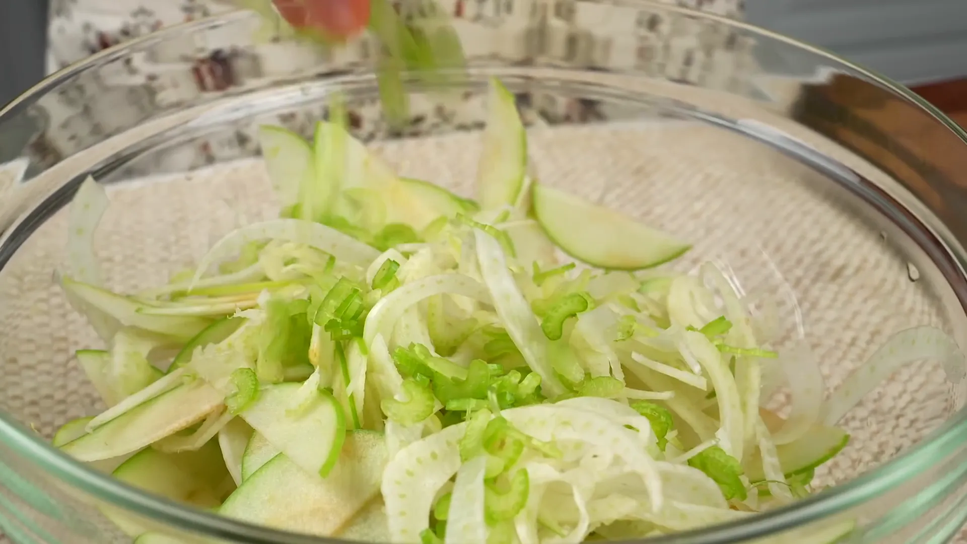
Q1. I need the width of the apple slice with green skin at (312,491).
A1. The apple slice with green skin at (312,491): about 2.7cm.

Q2. Hey, which is nearer the camera, the sliced fennel at (85,230) or the apple slice with green skin at (312,491)?
A2. That's the apple slice with green skin.

Q3. How wide must the gripper open to fit around the shaved fennel strip at (742,340)?
A3. Maybe 0.7cm.

